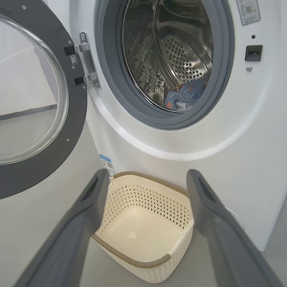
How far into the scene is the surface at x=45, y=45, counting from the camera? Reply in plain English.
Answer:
Roughly 0.416 m from the viewpoint.
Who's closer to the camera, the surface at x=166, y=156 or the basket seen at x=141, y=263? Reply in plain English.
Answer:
The basket seen at x=141, y=263 is nearer.
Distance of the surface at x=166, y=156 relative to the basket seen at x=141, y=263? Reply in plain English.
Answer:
It comes to 0.236 m.
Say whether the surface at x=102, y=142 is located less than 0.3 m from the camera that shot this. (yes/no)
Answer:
no
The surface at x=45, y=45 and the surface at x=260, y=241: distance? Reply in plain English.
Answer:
Roughly 0.632 m.
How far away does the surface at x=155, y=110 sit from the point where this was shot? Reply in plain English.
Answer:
About 0.490 m.
